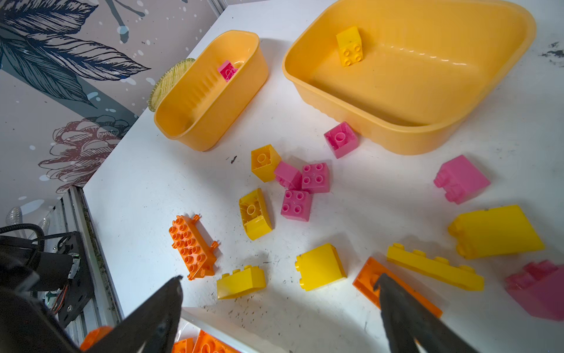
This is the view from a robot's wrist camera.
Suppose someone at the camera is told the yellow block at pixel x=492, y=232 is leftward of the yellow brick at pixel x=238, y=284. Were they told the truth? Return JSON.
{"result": "no"}
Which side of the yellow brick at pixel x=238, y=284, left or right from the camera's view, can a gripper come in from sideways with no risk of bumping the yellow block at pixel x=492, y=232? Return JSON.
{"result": "left"}
